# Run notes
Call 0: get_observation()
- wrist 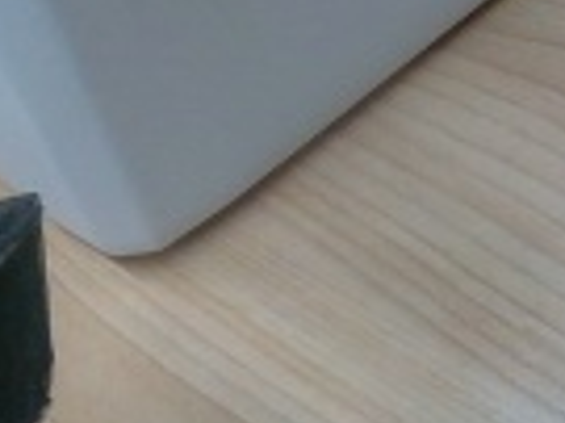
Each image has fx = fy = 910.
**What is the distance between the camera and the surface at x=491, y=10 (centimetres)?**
22.4cm

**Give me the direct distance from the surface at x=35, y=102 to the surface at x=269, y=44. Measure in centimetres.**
4.5cm

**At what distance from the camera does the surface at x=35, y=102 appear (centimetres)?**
15.6cm

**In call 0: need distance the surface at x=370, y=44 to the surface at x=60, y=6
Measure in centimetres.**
7.4cm

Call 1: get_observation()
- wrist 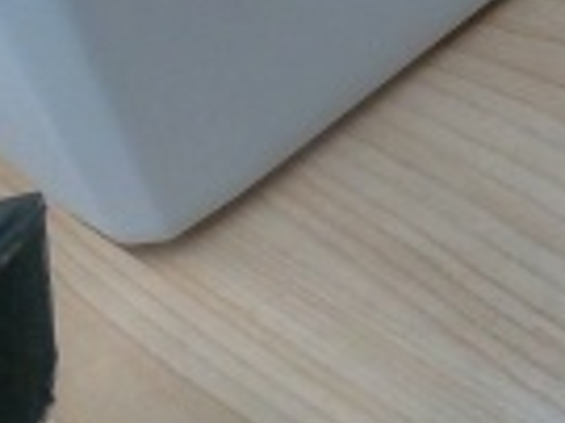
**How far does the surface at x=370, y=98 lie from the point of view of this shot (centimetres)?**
20.8cm

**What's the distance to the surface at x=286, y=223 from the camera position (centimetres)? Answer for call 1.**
18.5cm

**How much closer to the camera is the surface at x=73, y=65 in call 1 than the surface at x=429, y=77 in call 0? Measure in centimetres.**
6.1cm

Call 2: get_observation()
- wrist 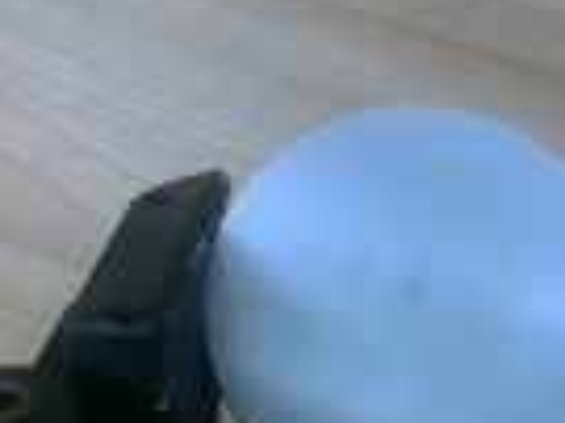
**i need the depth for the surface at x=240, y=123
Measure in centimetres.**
15.4cm

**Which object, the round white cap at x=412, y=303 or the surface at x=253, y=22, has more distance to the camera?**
The surface at x=253, y=22

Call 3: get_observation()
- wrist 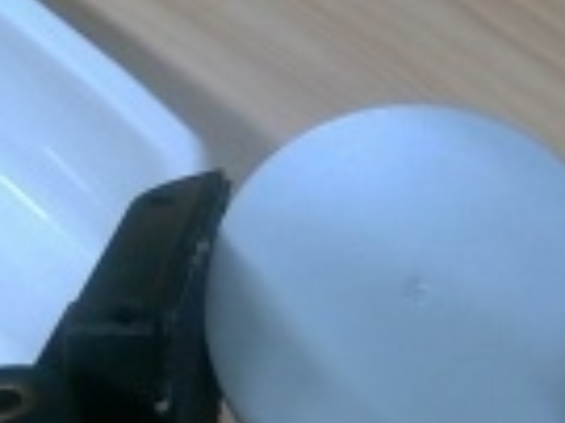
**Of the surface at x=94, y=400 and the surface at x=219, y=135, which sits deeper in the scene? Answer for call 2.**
The surface at x=219, y=135

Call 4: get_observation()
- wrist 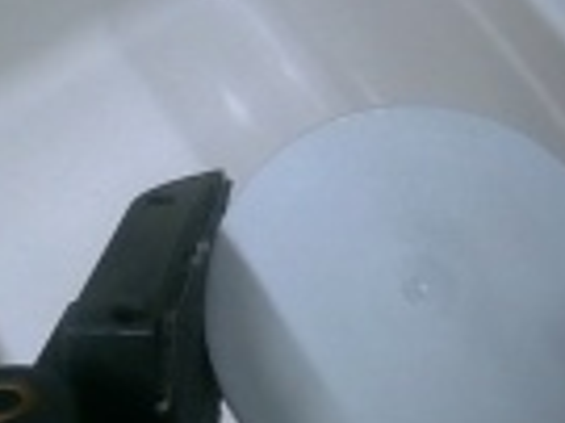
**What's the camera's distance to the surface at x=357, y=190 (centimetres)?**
9.1cm

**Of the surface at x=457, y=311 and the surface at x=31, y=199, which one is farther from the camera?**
The surface at x=31, y=199

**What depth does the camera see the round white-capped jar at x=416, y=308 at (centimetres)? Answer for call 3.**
8.4cm

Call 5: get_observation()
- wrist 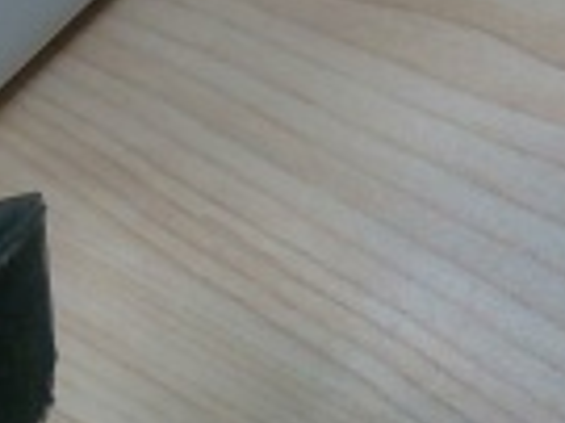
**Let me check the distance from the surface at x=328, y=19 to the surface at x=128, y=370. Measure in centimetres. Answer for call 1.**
7.8cm

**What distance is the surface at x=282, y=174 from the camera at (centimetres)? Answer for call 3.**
9.2cm

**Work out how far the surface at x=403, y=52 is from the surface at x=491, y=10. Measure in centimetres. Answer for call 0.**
3.5cm

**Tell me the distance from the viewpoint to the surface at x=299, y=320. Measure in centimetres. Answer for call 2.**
7.7cm

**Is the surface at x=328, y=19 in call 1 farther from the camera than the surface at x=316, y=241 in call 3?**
Yes

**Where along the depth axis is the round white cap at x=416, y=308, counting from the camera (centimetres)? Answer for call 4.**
8.6cm

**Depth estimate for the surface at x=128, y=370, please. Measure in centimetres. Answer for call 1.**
16.7cm

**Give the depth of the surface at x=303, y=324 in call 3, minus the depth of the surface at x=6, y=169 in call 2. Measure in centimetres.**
-6.9cm

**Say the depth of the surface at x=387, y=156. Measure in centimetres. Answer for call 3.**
9.1cm

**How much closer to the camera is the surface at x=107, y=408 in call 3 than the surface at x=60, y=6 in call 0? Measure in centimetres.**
6.8cm

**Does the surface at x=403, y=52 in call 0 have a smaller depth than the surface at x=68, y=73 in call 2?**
No

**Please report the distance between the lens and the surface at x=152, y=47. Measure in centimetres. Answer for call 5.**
19.6cm

